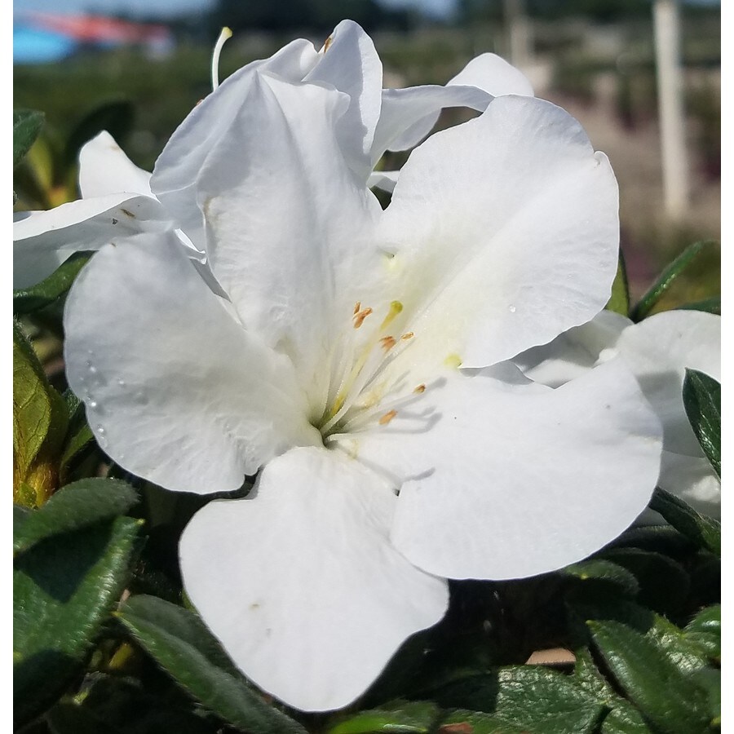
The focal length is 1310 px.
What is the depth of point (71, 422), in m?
0.162
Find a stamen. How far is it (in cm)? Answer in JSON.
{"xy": [216, 56], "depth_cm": 19.0}
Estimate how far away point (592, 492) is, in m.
0.146
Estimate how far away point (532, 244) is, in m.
0.159
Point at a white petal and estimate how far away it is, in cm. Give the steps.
Position in the image: (289, 222)
Edge pixels: (272, 77), (309, 383)
Size in the image = √((309 - 272)² + (383 - 77)²) = 308 px
Physical size ≈ 3.7 cm
Depth = focal length · physical size / size in the image = 1310 · 3.7 / 308 = 15.7 cm
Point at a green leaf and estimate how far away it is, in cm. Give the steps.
Position in the image: (64, 607)
Edge pixels: (16, 722), (104, 522)
Size in the image = √((104 - 16)² + (722 - 522)²) = 219 px
Physical size ≈ 2.4 cm
Depth = focal length · physical size / size in the image = 1310 · 2.4 / 219 = 14.4 cm
